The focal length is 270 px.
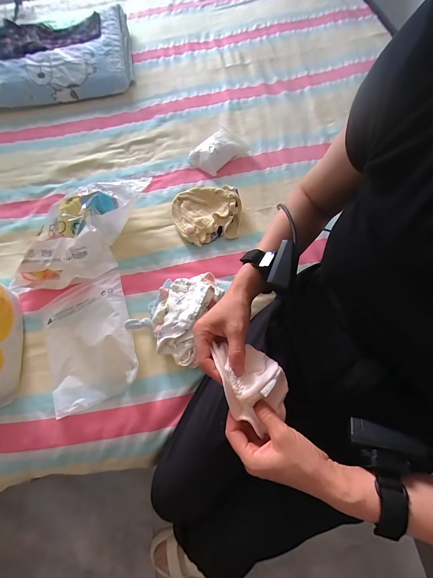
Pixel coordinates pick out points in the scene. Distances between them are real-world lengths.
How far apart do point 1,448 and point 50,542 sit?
539 mm

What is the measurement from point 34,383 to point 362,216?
654mm

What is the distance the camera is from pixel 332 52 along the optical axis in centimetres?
88.5

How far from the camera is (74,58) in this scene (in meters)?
0.843

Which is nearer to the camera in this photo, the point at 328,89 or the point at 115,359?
the point at 115,359

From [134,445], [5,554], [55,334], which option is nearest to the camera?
[134,445]

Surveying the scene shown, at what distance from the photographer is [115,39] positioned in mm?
909

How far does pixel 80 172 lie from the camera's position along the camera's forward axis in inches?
30.71

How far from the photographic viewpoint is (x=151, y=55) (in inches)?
37.91

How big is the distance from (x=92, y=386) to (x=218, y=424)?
27.4cm

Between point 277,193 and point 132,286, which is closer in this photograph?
point 132,286

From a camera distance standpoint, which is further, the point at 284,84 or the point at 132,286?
the point at 284,84

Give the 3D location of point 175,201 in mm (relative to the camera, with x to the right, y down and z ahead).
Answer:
(-104, -220, 674)

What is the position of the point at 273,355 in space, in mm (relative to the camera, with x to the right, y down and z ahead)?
(91, 106, 430)

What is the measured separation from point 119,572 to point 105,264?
0.859 meters

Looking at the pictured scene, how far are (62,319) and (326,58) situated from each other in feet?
3.625

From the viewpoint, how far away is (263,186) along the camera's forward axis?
69.1 cm

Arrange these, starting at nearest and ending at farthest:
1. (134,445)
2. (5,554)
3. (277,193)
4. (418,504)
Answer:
(418,504), (134,445), (277,193), (5,554)

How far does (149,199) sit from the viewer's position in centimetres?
71.2

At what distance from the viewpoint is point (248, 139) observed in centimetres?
75.0

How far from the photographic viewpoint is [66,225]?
561 millimetres

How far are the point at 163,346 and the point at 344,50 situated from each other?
1095 millimetres

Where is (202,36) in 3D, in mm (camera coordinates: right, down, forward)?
(-55, -972, 1040)
